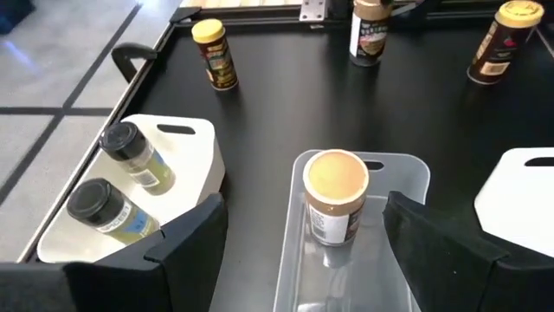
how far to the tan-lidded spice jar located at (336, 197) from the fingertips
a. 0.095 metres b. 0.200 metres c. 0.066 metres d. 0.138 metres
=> d
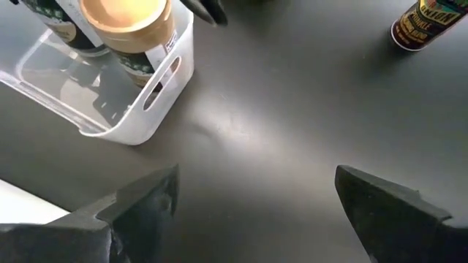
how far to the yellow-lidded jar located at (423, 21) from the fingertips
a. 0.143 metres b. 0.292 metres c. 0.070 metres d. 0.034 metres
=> b
